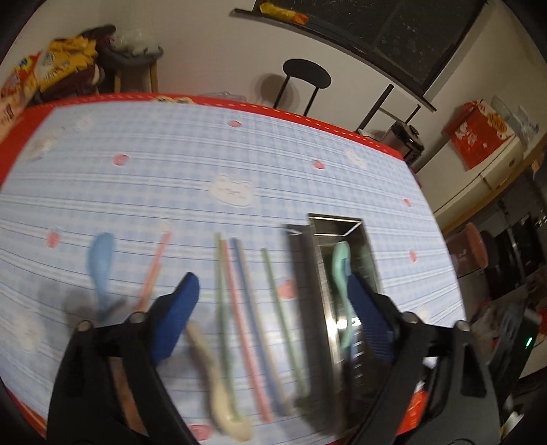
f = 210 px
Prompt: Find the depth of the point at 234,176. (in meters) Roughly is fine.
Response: 0.31 m

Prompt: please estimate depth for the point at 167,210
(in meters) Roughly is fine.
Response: 0.24 m

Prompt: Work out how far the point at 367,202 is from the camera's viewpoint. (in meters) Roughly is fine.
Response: 0.39 m

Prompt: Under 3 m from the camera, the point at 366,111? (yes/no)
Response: Yes

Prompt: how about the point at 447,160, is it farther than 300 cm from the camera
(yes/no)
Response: No

